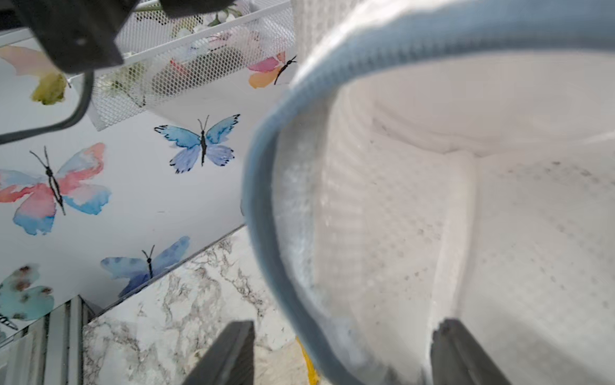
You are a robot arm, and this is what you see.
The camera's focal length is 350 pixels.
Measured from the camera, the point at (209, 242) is 0.723m away.
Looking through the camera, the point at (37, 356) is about 0.564m away.
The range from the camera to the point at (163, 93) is 0.418m.
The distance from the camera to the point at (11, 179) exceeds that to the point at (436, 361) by 0.426m.
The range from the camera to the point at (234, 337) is 0.094m.
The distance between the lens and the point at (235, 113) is 0.639m.
